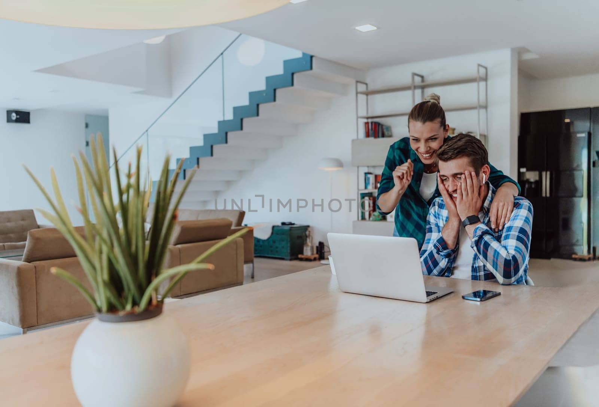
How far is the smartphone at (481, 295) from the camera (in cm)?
165.6
